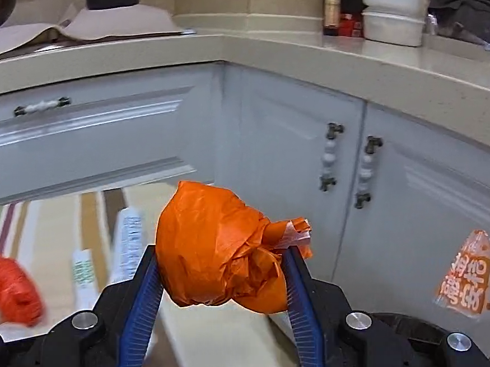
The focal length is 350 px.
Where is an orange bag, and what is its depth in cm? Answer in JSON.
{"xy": [215, 247], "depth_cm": 10.1}
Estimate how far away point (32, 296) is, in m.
0.230
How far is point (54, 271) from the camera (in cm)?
30.6
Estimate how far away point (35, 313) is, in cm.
23.4
